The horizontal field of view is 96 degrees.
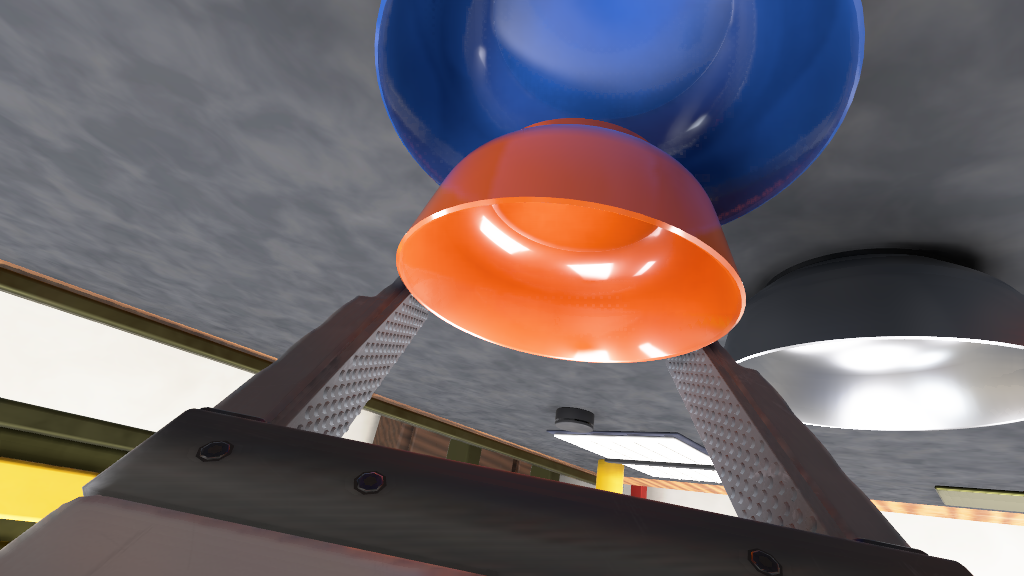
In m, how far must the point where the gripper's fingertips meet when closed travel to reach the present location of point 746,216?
0.160

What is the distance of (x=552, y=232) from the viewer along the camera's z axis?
0.650ft

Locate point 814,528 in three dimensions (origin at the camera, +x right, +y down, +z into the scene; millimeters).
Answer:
(61, 49, 94)

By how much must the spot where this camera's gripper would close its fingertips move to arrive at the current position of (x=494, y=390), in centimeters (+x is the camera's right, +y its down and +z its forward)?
(-4.7, 16.2, 58.1)

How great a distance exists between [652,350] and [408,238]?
109mm

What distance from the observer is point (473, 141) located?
219 mm

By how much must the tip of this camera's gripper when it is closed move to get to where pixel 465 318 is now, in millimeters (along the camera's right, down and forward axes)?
(-37, 0, -9)

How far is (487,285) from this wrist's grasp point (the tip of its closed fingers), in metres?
0.031

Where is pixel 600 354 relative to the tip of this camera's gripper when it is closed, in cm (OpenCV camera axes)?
(2.2, 1.6, -0.5)

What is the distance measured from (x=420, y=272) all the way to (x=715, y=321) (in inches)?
4.19

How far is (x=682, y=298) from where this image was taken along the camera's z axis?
17.9 cm

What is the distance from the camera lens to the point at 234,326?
72.3 cm

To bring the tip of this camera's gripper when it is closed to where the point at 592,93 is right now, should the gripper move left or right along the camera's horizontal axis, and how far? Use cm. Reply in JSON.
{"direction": "right", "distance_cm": 2.1}

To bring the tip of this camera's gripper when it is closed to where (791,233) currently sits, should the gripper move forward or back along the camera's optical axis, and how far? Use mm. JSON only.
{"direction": "forward", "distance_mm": 85}

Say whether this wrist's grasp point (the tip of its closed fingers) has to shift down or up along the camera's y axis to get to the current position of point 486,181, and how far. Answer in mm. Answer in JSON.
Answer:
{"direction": "up", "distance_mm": 40}

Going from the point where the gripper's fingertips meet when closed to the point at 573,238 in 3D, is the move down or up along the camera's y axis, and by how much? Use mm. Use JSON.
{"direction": "up", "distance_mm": 34}

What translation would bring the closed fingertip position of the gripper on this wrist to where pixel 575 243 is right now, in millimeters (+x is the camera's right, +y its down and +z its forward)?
(11, -32, -5)

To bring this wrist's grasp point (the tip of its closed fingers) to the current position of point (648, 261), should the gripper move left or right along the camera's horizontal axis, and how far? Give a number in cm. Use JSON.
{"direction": "right", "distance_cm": 4.0}

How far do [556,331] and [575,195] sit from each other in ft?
0.358

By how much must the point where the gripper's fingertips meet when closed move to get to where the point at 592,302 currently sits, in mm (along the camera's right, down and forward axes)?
(19, -6, 2)
